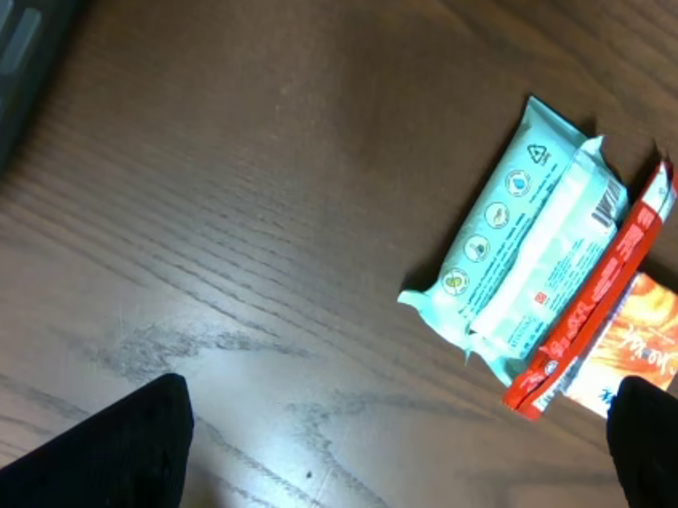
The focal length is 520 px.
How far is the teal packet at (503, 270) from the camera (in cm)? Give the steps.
Real size ≈ 12.2 cm
Edges: (455, 343), (589, 140)
Apparent size = sqrt((589 - 455)^2 + (343 - 140)^2) = 243 px
Depth = focal length * real size / apparent size = 520 * 12.2 / 243 = 26.1 cm
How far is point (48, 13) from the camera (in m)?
0.205
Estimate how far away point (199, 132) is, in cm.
25.3
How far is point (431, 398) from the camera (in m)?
0.281
